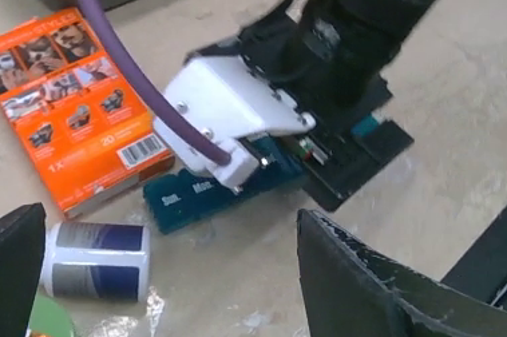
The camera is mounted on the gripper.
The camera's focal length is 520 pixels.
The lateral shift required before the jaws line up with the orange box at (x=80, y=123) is 83 mm left.
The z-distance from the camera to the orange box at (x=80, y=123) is 410 mm.
